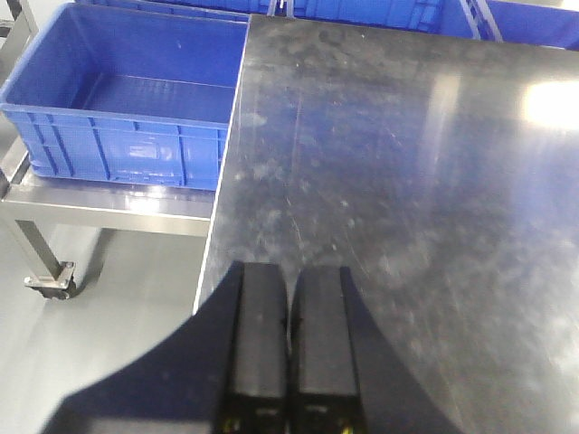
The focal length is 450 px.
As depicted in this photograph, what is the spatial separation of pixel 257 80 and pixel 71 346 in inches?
36.29

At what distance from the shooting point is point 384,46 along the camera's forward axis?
0.476 m

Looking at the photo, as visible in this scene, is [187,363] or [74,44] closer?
[187,363]

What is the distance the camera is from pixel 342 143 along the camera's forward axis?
37.5 centimetres

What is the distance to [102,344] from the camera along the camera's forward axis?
3.526 feet

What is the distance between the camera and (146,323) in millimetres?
1120

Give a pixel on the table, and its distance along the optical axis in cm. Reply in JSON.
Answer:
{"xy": [415, 180], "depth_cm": 35.5}

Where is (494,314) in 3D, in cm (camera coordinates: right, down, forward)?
(13.5, 7.4, 28.6)

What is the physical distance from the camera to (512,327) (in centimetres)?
28.1

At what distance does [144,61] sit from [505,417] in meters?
0.972

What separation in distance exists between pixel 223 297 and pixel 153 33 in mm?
966

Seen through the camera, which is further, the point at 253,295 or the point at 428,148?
the point at 428,148

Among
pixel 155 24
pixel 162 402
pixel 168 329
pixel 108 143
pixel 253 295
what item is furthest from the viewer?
pixel 168 329

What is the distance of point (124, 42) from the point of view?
97.5cm

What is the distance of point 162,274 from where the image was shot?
3.972 ft

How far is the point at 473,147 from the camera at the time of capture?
0.385 metres

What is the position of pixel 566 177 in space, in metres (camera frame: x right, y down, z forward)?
(0.235, -0.016, 0.371)

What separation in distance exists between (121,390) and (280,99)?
35.9 centimetres
